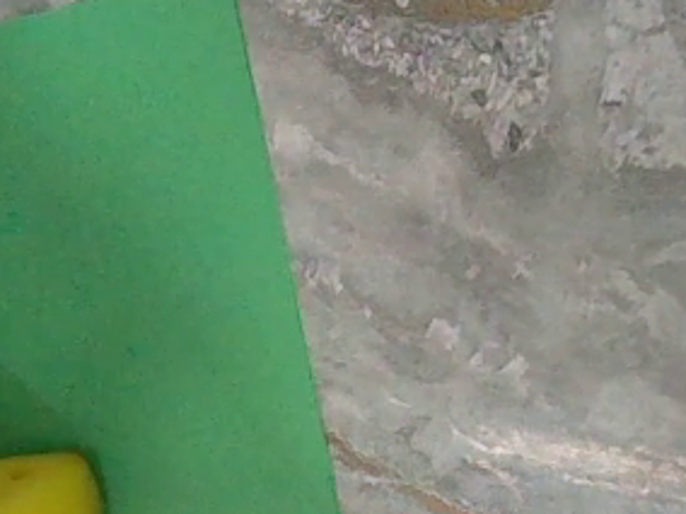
The photo places the sheet at (117, 266) at a depth of 6.8 inches.
Pixel (373, 203) appears at a camera distance of 5.3 inches.
Relative to the camera, pixel (230, 247) sits at a depth of 6.2 inches.
Between pixel (549, 179) and pixel (66, 377), the more distant from the lens is pixel (66, 377).
From the lens, pixel (576, 30) is about 4.3 inches away.
From the viewpoint of this photo, pixel (336, 396) is 5.9 inches away.
